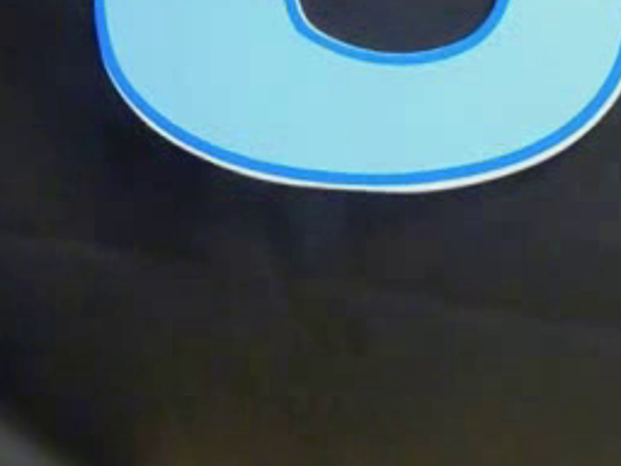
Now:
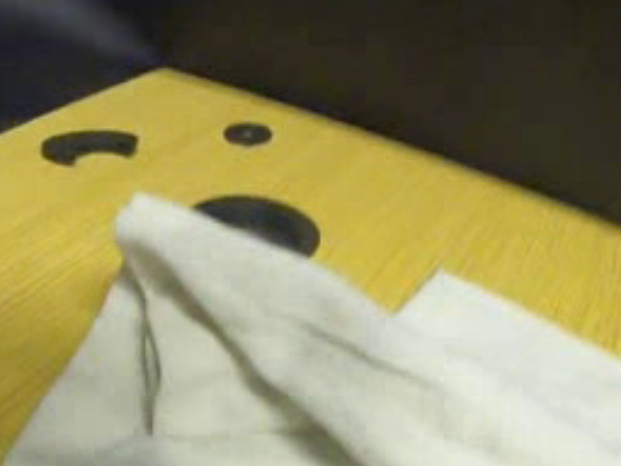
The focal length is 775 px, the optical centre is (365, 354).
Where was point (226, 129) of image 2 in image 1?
out of view
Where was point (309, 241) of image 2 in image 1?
out of view
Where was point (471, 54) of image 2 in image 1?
out of view
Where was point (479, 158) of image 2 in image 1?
out of view
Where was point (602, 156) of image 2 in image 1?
out of view
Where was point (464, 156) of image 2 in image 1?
out of view
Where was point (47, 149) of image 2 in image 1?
out of view
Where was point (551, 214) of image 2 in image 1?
out of view
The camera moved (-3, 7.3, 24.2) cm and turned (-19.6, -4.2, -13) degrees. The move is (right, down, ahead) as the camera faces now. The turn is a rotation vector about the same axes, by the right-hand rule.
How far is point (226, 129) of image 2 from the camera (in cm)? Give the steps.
Match in image 1: out of view, so can't triangulate
Estimated depth ≈ 35.2 cm
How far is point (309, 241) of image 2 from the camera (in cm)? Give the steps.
Match in image 1: out of view, so can't triangulate
Estimated depth ≈ 29.1 cm
